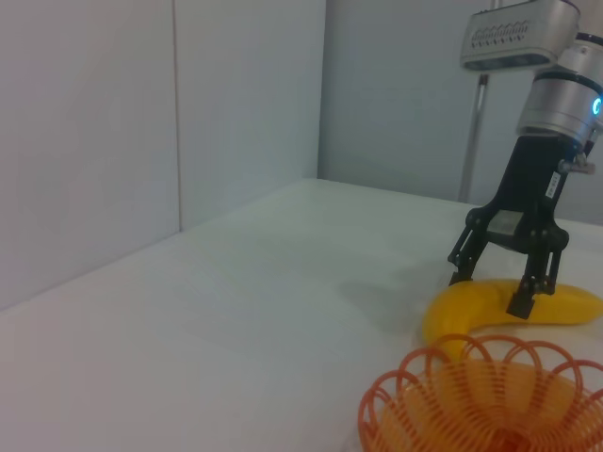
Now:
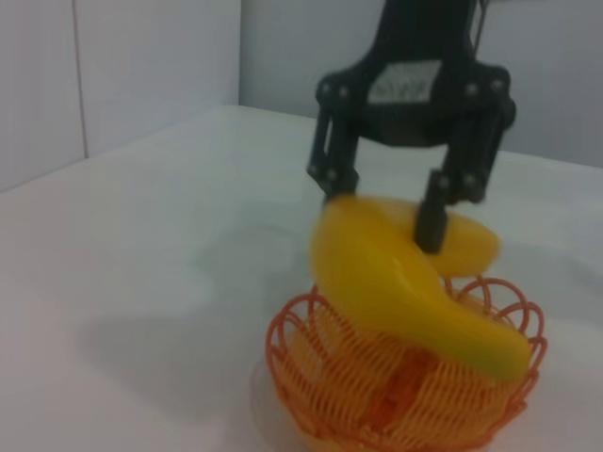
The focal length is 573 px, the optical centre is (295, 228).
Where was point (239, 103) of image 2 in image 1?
[318, 176]
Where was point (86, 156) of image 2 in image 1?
[180, 230]
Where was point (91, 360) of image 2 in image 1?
[189, 426]
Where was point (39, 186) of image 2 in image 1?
[139, 258]
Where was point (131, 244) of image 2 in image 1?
[222, 314]
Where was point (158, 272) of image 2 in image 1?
[248, 342]
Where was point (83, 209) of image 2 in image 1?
[178, 280]
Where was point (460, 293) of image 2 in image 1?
[551, 373]
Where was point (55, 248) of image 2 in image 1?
[154, 316]
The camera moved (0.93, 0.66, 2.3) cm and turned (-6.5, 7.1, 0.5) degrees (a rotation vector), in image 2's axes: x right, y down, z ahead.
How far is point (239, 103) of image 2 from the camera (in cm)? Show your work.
Same point in image 1: (318, 176)
Lens distortion: small
Without the rotation = (318, 176) rotated by (6.5, -7.1, -0.5) degrees = (246, 109)
Parallax in x = 246 - 239 = 7 px, too small to triangulate
Depth by eye ≈ 98.8 cm
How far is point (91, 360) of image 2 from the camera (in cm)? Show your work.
Same point in image 1: (189, 426)
Lens distortion: small
Without the rotation = (189, 426) rotated by (6.5, -7.1, -0.5) degrees = (120, 362)
Parallax in x = 120 - 91 = 29 px
Pixels from centre = 120 - 295 = -175 px
Depth = (focal length * move right - pixels from centre * move ahead) / parallax = (573 * 0.93 - (-175) * 2.3) / 29 = (532.89 - (-402.5)) / 29 = 935.39 / 29 = 32.3 cm
